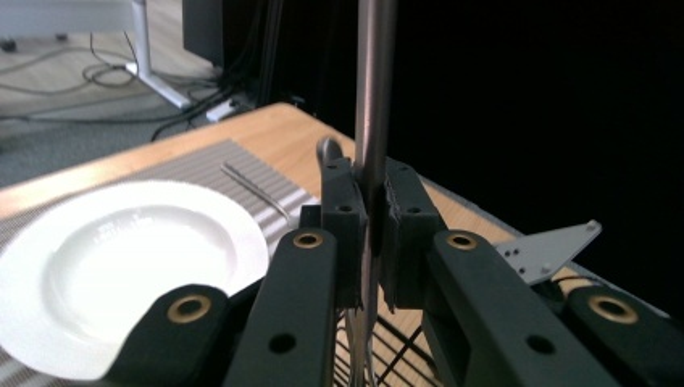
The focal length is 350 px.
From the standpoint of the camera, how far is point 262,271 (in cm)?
32.7

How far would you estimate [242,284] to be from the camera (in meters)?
0.318

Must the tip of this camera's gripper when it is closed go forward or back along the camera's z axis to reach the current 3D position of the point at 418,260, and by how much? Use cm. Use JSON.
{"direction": "back", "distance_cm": 2.7}

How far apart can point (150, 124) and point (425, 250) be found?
71.90 inches

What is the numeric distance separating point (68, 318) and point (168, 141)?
29.4cm

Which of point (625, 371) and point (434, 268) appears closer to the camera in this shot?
point (625, 371)

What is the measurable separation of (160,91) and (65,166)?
70.5 cm

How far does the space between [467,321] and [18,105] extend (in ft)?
6.781

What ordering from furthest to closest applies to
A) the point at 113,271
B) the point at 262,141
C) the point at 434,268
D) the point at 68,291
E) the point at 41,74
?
the point at 41,74
the point at 262,141
the point at 113,271
the point at 68,291
the point at 434,268

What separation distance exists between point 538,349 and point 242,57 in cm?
201.0

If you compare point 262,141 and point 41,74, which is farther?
point 41,74

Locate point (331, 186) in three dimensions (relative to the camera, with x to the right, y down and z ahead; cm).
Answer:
(-0.3, -0.2, 9.5)

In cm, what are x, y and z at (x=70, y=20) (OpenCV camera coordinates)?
(-122.0, -77.9, 155.9)

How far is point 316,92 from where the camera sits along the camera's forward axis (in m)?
1.637

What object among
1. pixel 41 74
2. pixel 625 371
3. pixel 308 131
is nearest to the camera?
pixel 625 371

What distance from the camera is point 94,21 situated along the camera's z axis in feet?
5.314

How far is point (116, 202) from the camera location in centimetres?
35.3

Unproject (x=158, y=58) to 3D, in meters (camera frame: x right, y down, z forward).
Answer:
(-1.142, -0.842, 2.169)

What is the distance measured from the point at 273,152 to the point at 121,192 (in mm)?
229

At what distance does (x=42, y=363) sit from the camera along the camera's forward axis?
229mm

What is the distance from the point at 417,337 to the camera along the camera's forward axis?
349 millimetres

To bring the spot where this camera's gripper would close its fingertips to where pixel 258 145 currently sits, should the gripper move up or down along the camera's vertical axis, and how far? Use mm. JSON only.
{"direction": "up", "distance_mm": 77}

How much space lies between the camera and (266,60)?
63.36 inches

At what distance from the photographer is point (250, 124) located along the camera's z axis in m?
0.592

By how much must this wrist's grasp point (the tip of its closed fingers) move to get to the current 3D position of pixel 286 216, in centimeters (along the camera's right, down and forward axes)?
(-7.9, 2.7, 32.7)

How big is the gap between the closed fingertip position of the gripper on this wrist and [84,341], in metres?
0.266
